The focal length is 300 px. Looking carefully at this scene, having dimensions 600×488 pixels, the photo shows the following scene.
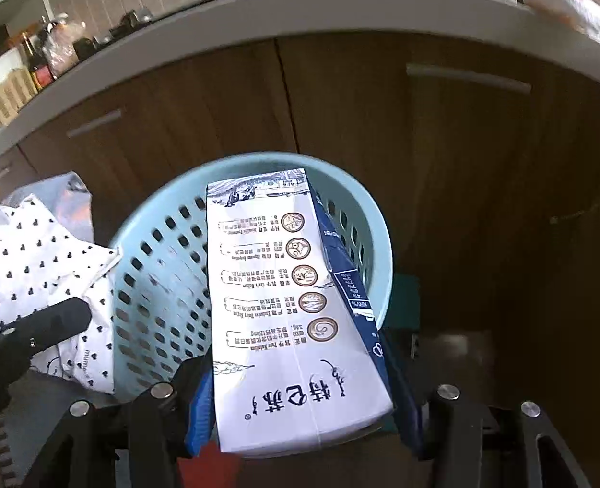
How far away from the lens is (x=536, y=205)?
1.066ft

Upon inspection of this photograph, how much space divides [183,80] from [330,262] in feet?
1.003

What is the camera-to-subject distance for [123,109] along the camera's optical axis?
0.326 m

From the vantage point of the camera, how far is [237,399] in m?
0.078

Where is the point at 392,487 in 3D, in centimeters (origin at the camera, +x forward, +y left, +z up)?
(40.4, -17.6, -46.6)

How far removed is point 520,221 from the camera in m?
0.358

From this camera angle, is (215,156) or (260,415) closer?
(260,415)

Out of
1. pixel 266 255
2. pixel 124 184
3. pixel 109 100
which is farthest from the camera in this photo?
pixel 124 184

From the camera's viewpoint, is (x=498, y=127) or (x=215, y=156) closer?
(x=498, y=127)

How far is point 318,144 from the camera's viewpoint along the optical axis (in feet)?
1.142

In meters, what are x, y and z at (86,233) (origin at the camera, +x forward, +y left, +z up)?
(0.230, 0.205, 0.014)

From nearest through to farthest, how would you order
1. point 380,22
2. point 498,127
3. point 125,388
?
point 125,388 → point 380,22 → point 498,127

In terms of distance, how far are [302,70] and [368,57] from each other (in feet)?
0.227

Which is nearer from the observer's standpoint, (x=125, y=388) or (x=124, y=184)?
(x=125, y=388)

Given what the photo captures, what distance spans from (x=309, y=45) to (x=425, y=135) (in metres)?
0.163

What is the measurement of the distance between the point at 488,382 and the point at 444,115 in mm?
551

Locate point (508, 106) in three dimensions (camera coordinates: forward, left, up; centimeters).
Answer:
(23.9, -22.6, 15.6)

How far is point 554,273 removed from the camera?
37.1cm

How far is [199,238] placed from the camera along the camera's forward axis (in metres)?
0.348

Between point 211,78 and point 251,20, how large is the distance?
0.092 meters

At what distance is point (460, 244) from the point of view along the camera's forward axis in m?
0.429

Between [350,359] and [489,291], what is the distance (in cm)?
56.5

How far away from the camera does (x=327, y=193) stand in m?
0.273
